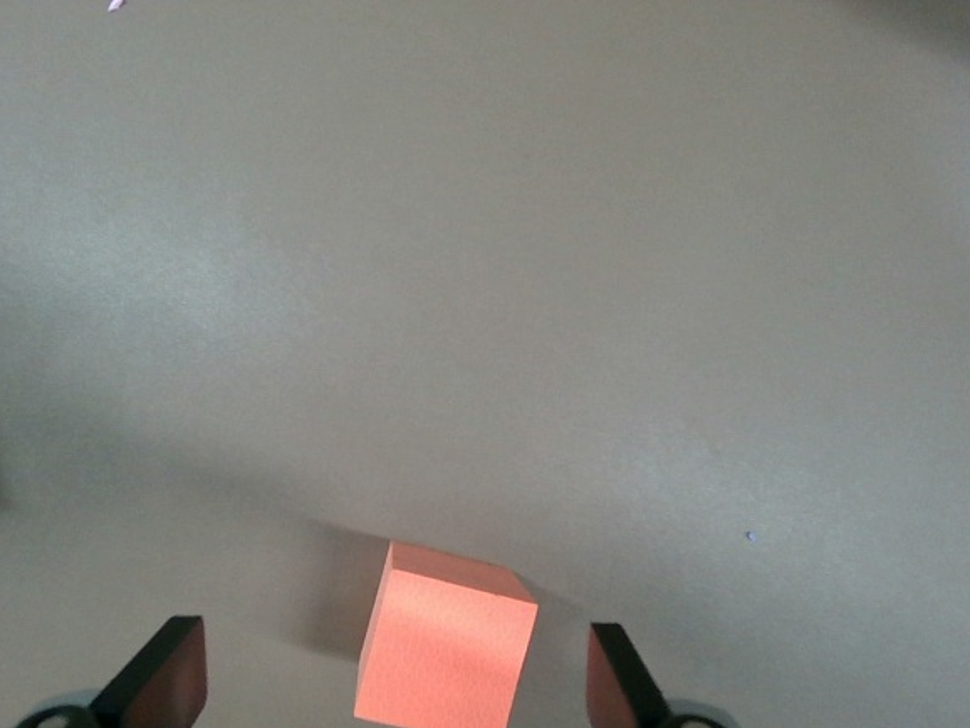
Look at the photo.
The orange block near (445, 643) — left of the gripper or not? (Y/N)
N

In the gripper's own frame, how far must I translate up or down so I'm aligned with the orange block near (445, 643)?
1.4 in down

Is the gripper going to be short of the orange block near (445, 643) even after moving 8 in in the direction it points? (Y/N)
N

